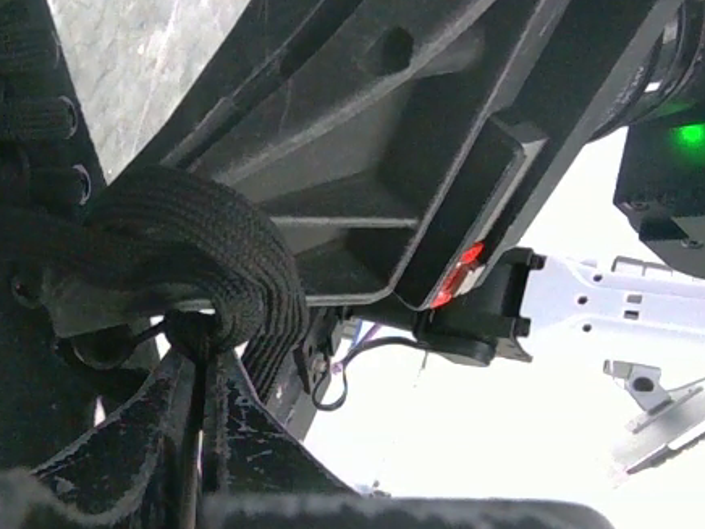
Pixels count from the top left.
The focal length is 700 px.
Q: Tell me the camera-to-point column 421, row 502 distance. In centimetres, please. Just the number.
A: 3.5
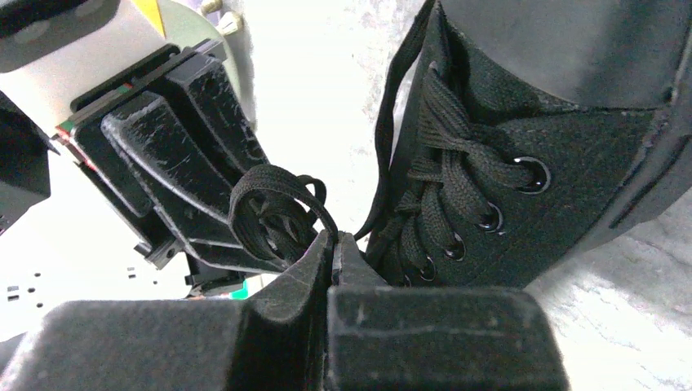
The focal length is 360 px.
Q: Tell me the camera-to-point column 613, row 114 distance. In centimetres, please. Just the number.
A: 6.8
